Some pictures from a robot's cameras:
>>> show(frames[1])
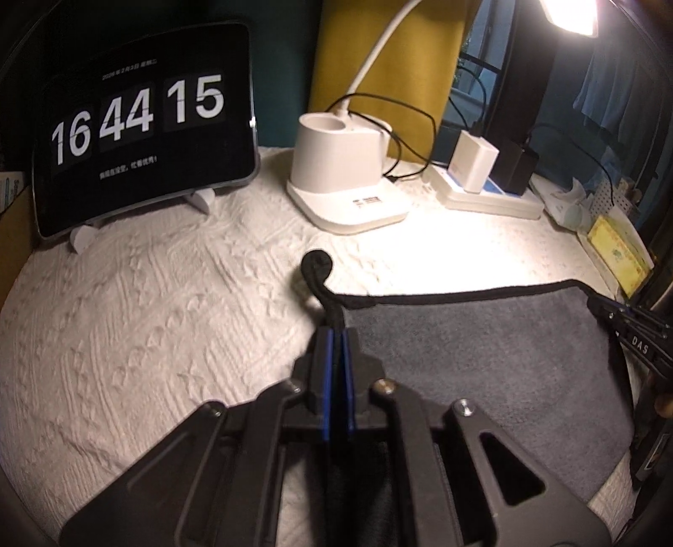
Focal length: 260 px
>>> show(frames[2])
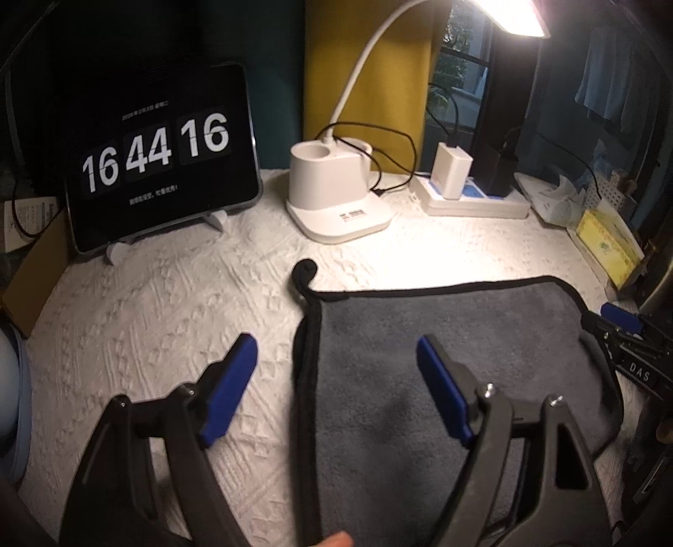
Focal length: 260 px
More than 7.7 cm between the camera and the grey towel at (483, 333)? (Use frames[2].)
yes
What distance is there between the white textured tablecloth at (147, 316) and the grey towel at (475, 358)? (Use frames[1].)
19.8 cm
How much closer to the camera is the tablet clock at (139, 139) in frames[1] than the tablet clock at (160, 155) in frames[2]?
5.7 cm
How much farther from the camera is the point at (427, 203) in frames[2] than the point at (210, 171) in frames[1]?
9.4 cm
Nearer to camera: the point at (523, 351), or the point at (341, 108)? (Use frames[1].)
the point at (523, 351)
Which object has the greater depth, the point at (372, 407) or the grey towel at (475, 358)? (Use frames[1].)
the grey towel at (475, 358)
